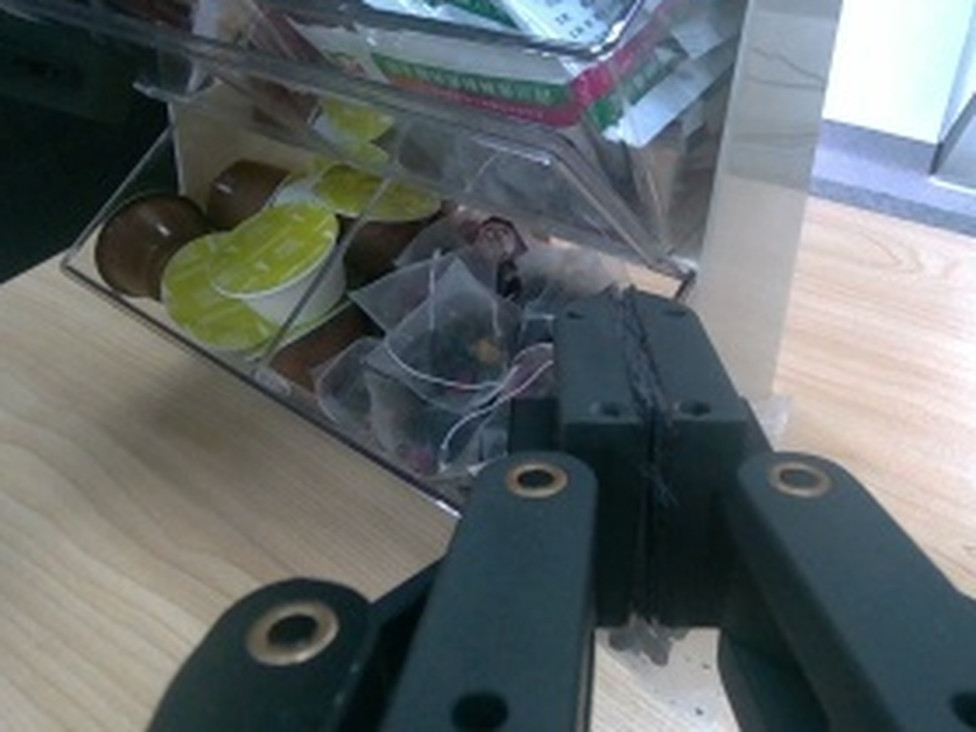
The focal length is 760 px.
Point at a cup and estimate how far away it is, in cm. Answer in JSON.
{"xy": [155, 222], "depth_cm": 33.3}
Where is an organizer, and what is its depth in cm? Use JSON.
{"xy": [554, 127], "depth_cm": 18.3}
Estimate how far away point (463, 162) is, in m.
0.243
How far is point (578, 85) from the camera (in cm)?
17.0
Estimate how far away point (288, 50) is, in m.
0.229
